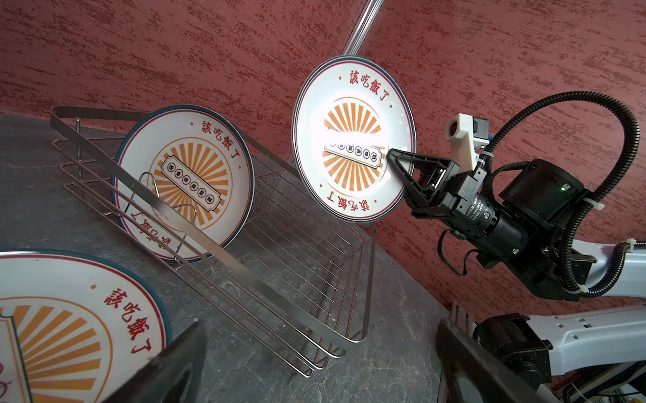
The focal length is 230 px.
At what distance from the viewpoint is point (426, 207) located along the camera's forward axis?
293 millimetres

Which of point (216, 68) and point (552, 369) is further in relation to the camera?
point (216, 68)

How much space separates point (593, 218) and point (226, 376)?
2.641 feet

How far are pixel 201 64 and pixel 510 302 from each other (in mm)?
960

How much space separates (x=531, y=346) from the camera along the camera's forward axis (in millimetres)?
336

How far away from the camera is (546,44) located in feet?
1.874

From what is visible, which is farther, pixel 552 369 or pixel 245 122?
pixel 245 122

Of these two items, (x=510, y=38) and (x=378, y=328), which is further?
(x=510, y=38)

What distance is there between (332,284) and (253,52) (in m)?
0.561

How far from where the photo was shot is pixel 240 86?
0.622 metres

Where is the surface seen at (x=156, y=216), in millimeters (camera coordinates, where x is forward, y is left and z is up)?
(292, 212, -18)

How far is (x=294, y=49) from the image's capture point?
0.670m

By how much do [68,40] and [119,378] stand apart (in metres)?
0.487

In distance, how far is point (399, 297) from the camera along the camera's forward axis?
549mm

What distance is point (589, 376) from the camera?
543 millimetres

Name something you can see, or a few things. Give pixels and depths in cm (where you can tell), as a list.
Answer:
- orange sunburst plate (350,139): 27.6 cm
- silver wire dish rack (280,281)

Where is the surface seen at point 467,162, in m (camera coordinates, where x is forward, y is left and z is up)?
(0.299, -0.186, 0.047)

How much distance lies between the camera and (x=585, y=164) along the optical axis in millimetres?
546
